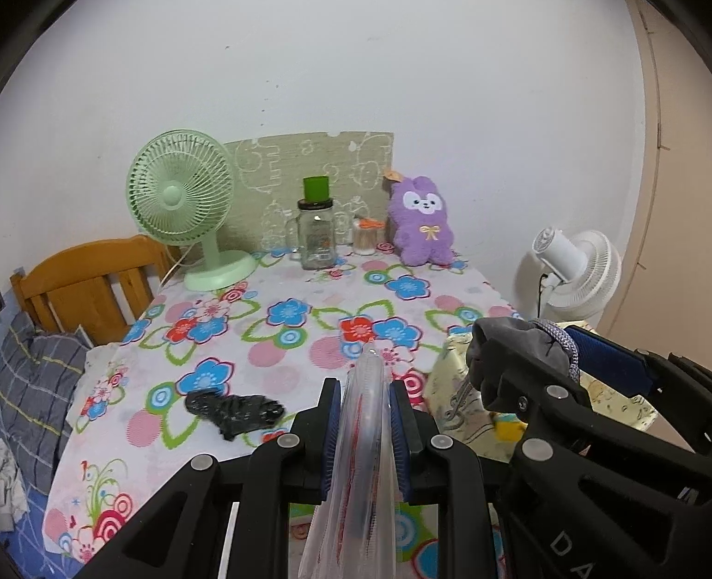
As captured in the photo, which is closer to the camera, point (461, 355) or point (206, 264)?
point (461, 355)

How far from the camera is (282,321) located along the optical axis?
0.430 metres

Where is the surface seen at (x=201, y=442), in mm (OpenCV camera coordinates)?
(-167, 159, 239)

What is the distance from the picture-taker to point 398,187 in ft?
2.037

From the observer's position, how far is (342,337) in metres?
0.395

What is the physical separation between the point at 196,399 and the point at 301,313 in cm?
23.3

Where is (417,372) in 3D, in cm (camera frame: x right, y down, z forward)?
(7.6, 10.1, 33.3)

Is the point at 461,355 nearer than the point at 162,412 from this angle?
Yes

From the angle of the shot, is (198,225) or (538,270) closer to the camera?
(198,225)

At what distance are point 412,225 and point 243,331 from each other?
15.53 inches

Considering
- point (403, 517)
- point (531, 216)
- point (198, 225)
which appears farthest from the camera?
point (531, 216)

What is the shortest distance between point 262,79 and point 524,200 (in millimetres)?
765

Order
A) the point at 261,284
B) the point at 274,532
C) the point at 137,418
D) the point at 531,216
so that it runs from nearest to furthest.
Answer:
the point at 274,532 → the point at 137,418 → the point at 261,284 → the point at 531,216

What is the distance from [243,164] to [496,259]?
0.750 m

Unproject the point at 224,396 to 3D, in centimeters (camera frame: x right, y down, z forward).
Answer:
(-15.8, 12.4, 29.5)

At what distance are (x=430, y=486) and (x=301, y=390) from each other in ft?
0.892

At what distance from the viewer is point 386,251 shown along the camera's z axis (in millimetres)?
671

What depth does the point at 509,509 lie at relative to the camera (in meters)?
0.039

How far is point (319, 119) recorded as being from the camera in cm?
56.2

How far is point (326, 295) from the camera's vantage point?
1.619 ft

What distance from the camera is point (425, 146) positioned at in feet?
2.030

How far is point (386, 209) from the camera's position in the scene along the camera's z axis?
2.082 feet

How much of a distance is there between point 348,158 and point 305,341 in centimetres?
44.6
